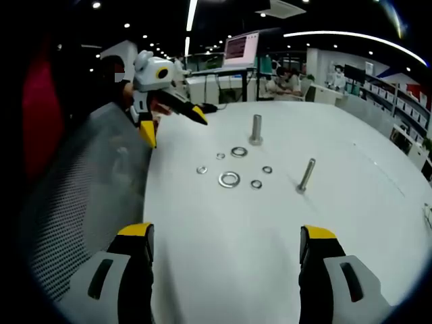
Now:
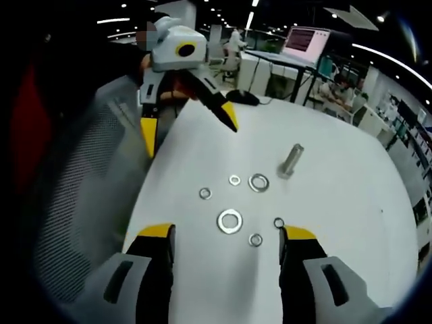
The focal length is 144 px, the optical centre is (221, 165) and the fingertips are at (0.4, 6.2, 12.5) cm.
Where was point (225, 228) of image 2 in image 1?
[226, 184]
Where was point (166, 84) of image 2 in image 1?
[148, 102]
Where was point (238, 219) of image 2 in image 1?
[234, 176]
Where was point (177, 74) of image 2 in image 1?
[155, 94]
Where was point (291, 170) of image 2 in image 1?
[260, 137]
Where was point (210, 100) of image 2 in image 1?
[182, 108]
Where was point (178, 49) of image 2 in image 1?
[158, 73]
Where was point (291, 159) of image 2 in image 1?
[256, 128]
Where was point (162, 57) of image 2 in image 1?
[146, 80]
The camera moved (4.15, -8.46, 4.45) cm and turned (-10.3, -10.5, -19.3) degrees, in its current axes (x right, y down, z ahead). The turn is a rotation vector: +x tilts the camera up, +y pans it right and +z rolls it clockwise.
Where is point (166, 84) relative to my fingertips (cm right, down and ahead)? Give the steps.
Match in image 1: (148, 102)
Lens distortion: large, but it mostly cancels out here
Without the rotation = (148, 102) rotated by (10.3, 10.5, 19.3) degrees = (202, 56)
Disparity in x = 202 - 166 = 36 px
Pixels from centre = 202 - 221 = -19 px
Depth = (focal length * move right - pixels from centre * move ahead) / disparity = (144 * 4.15 - (-19) * 4.45) / 36 = (597.6 - (-84.55)) / 36 = 682.15 / 36 = 18.9 cm
Right of the camera ≈ -8.7 cm
Down from the camera ≈ -12.9 cm
From the fingertips = (right, down, depth) - fingertips = (-8.7, -12.9, 18.9) - (0.4, 6.2, 12.5) = (-9.1, -19.1, 6.4) cm
Is that point where the fingertips would close? no
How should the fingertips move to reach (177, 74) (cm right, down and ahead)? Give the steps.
Match in image 1: (155, 94)
Lens distortion: large, but it mostly cancels out here
Without the rotation = (155, 94) rotated by (10.3, 10.5, 19.3) degrees = (211, 48)
Disparity in x = 211 - 177 = 34 px
Pixels from centre = 211 - 221 = -10 px
Depth = (focal length * move right - pixels from centre * move ahead) / disparity = (144 * 4.15 - (-10) * 4.45) / 34 = (597.6 - (-44.5)) / 34 = 642.1 / 34 = 18.9 cm
Right of the camera ≈ -6.9 cm
Down from the camera ≈ -14.5 cm
From the fingertips = (right, down, depth) - fingertips = (-6.9, -14.5, 18.9) - (0.4, 6.2, 12.5) = (-7.3, -20.7, 6.4) cm
Is that point where the fingertips would close? no
